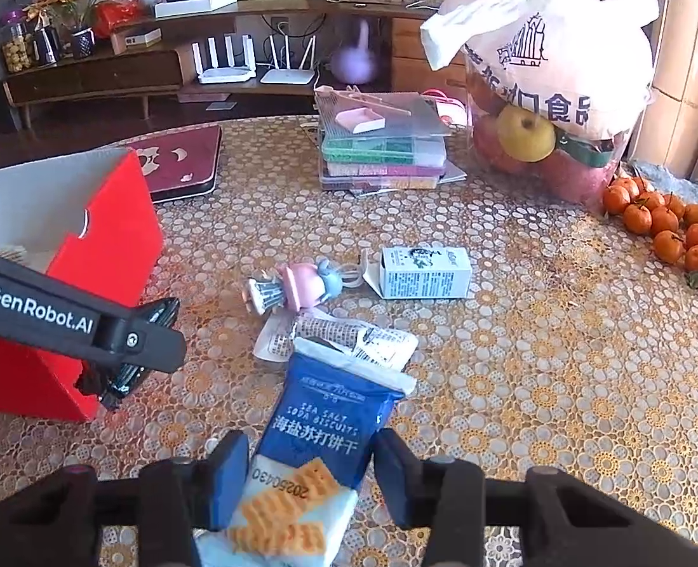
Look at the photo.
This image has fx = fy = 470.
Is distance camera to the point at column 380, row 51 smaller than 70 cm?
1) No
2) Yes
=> 1
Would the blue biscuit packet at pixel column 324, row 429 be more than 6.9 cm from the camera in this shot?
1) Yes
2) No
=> 1
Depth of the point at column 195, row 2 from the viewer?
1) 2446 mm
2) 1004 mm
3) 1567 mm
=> 3
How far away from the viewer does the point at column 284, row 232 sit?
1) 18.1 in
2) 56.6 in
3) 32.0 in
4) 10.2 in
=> 1
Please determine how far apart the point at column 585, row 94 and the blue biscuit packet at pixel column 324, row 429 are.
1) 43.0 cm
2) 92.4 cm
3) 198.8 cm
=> 1
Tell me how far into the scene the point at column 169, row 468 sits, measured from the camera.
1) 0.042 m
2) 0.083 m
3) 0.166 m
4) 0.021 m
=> 2
